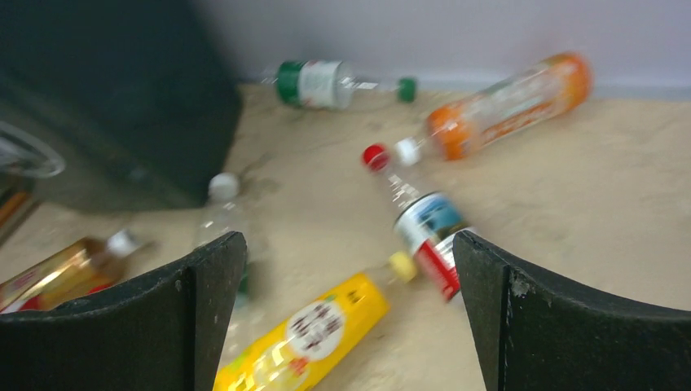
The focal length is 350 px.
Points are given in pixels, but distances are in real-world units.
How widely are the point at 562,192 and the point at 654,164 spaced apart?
9.7cm

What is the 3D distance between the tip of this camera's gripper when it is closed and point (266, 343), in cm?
20.6

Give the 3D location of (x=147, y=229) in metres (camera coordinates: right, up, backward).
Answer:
(-0.286, -0.041, -0.490)

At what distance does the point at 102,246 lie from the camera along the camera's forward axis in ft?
1.420

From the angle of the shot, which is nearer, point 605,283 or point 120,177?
point 605,283

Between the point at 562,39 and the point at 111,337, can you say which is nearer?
the point at 111,337

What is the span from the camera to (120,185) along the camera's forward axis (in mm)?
418

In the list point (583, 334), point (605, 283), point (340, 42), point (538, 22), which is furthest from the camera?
point (340, 42)

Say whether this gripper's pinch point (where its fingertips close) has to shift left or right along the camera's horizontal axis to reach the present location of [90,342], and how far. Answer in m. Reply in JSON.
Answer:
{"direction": "left", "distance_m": 0.045}

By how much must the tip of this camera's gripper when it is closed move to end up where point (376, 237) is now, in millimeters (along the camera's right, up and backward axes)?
(30, -26, -250)

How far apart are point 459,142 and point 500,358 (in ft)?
1.002

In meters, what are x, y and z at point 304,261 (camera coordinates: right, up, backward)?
(-0.055, -0.070, -0.408)

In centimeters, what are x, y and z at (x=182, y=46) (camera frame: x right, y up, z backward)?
(-20.5, 18.5, -42.1)

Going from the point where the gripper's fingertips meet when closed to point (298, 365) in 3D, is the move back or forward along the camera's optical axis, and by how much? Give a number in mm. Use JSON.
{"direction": "forward", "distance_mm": 145}

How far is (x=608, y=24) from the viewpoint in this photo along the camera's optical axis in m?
0.372

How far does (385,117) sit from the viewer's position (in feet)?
1.582

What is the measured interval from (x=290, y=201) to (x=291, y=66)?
190mm

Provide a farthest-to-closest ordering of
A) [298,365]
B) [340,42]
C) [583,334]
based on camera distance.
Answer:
[340,42] > [298,365] > [583,334]

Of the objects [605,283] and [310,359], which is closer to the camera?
[310,359]

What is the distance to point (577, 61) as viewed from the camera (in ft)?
1.225

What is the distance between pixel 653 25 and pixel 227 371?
537mm

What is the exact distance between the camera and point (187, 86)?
1.419 feet

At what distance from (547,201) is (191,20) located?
1.552 feet

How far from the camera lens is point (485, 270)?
0.115 meters

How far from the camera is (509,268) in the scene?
0.099 metres

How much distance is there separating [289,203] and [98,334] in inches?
15.41

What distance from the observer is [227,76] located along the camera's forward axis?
1.713 feet
